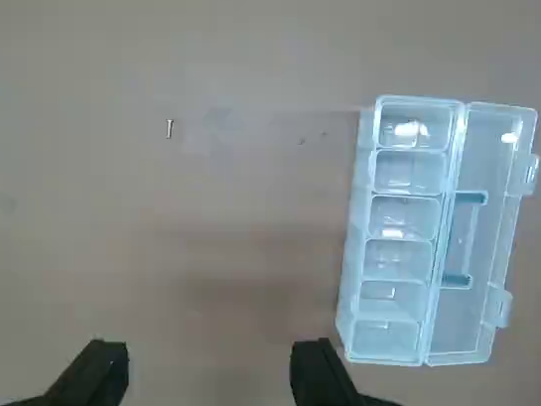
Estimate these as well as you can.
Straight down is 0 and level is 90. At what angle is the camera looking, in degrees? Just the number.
7
